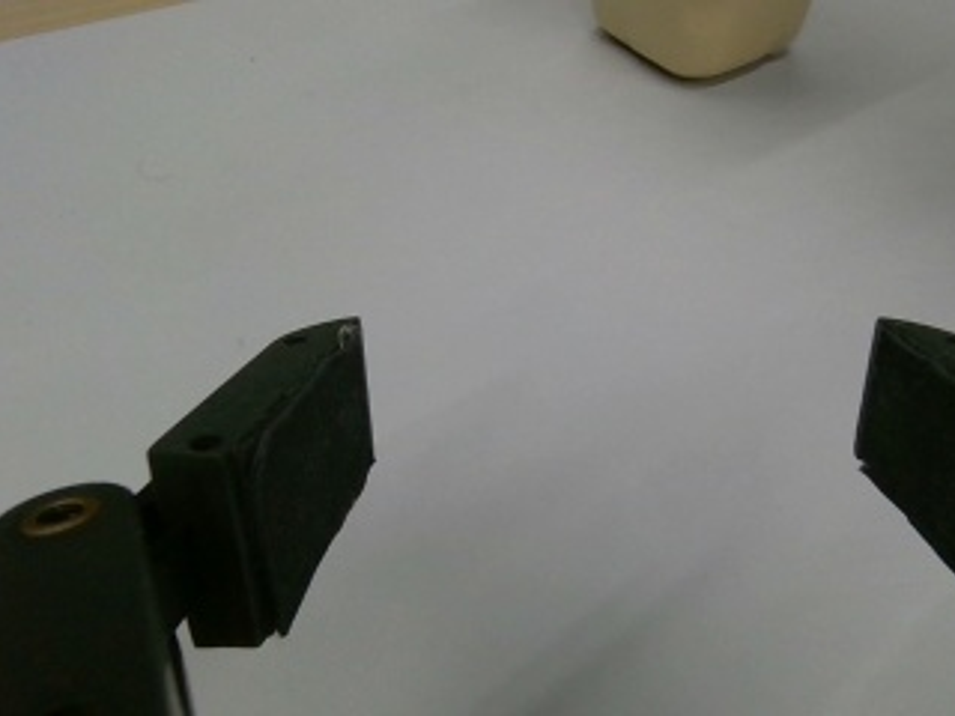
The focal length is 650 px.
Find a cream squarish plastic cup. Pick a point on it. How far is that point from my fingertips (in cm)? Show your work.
Where the fingertips would meet: pixel (604, 330), depth ≈ 10.8 cm
Cream squarish plastic cup: pixel (699, 37), depth ≈ 27.5 cm
Forward = object depth − fingertip depth = 27.5 − 10.8 = 16.7 cm
Right of the fingertips ≈ 4.8 cm
Down from the fingertips ≈ -13.3 cm
Distance = √(forward² + right² + down²) = √(16.7² + 4.8² + (-13.3)²) = 21.9 cm
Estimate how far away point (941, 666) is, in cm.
14.6
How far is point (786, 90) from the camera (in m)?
0.301
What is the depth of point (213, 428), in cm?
7.1
